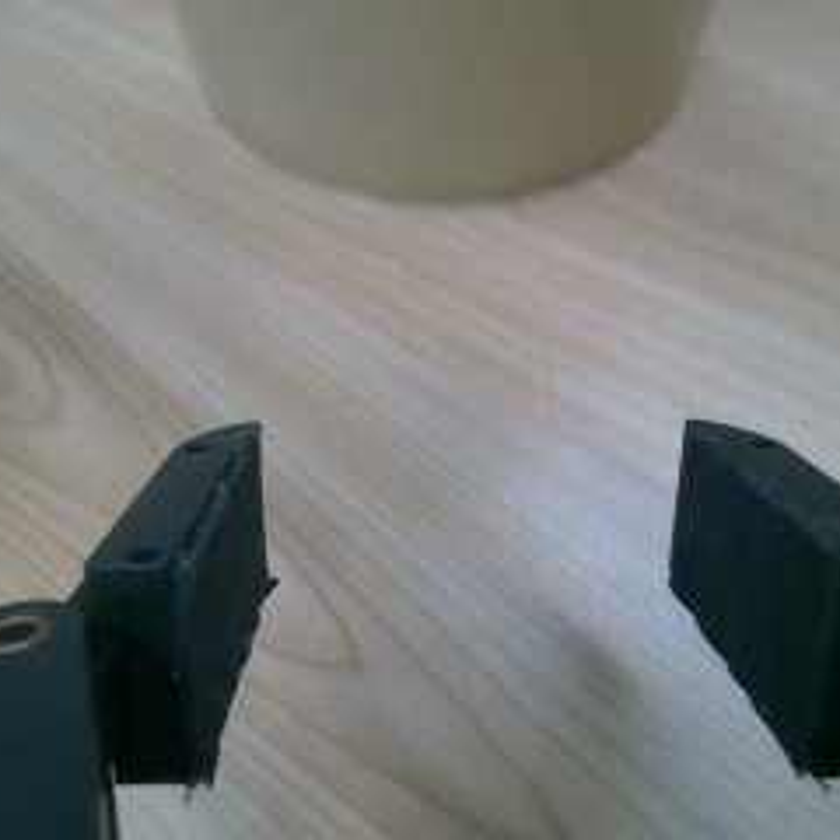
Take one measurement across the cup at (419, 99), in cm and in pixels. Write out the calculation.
Actual size ≈ 11.5 cm
Edge pixels: (208, 99), (677, 99)
Apparent size = 677 - 208 = 469 px
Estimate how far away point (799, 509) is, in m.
0.07
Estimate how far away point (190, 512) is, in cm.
7.4
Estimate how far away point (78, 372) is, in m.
0.15
